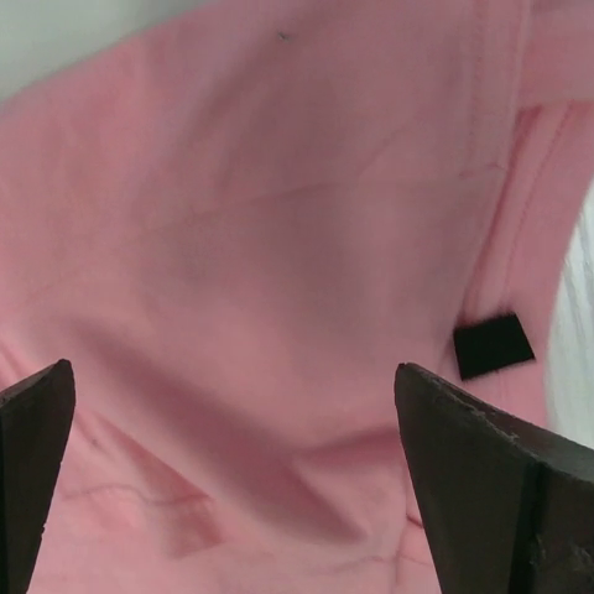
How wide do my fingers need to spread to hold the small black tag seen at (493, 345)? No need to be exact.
about 2 centimeters
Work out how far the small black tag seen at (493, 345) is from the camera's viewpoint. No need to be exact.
about 16 centimeters
